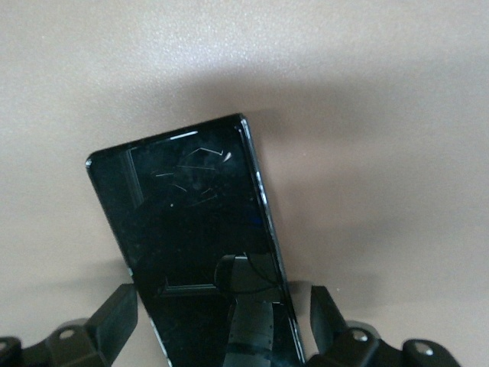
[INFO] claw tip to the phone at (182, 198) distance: 7 centimeters.
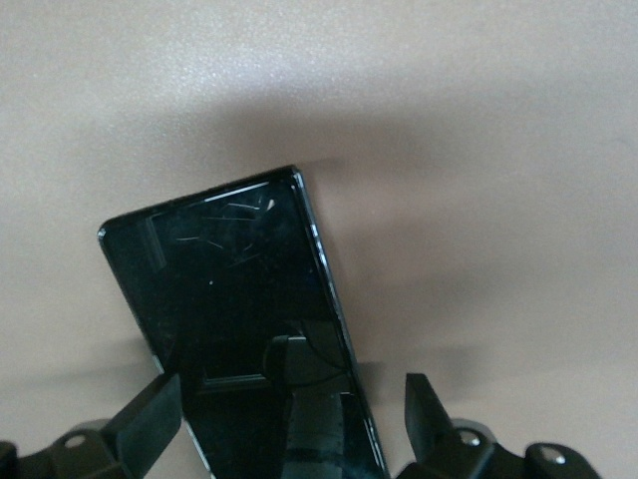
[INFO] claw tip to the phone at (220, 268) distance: 6 centimeters.
